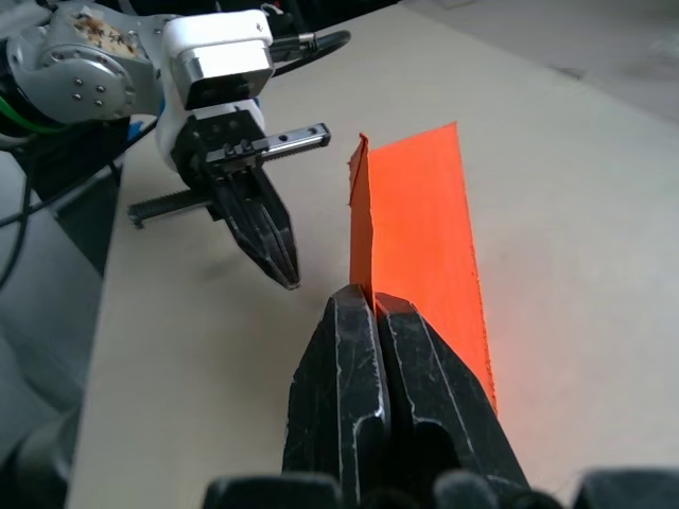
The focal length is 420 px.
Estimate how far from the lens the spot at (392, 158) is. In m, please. 0.141 meters
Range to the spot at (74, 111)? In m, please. 0.242 meters
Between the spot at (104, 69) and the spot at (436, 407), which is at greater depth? the spot at (104, 69)
